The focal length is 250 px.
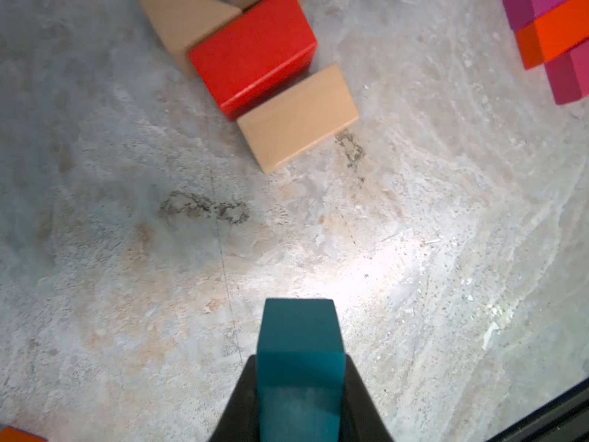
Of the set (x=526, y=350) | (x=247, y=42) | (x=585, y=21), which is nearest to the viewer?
(x=247, y=42)

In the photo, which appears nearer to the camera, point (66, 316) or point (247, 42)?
point (247, 42)

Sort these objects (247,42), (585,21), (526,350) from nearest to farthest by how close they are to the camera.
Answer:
(247,42) → (585,21) → (526,350)

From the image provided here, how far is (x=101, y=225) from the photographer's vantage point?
0.516 feet

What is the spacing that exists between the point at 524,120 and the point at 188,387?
29.1 cm

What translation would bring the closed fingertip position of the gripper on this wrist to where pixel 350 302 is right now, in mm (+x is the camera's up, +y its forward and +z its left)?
(-3, 82, -39)

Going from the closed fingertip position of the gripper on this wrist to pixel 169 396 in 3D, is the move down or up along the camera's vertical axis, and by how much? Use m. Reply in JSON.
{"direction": "down", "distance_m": 0.066}

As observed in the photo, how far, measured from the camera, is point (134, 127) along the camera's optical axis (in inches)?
5.94

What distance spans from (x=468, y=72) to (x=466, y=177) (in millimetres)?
63

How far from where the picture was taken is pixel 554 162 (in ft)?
0.566

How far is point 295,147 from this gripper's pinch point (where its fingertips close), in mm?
97

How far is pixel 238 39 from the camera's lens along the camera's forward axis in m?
0.127

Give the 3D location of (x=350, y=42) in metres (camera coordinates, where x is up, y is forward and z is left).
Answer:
(0.102, 0.153, -0.034)

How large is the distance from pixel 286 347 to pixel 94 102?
172 millimetres

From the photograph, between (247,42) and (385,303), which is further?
(385,303)

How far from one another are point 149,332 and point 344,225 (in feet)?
0.489

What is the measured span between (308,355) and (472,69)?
19.3 centimetres

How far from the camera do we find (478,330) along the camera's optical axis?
0.187m

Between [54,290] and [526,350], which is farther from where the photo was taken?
[526,350]

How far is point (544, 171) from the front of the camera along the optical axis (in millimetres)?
173

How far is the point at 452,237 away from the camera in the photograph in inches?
6.89

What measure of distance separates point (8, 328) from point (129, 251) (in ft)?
0.305

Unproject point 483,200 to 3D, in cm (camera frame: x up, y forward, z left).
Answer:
(1.3, 17.3, -13.3)

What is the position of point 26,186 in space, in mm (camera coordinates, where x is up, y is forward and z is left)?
(20, 151, 161)

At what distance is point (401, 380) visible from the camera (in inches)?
7.42

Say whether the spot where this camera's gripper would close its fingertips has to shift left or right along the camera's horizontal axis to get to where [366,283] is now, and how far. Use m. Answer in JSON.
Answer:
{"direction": "right", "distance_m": 0.050}

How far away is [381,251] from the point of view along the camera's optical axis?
17.3 cm
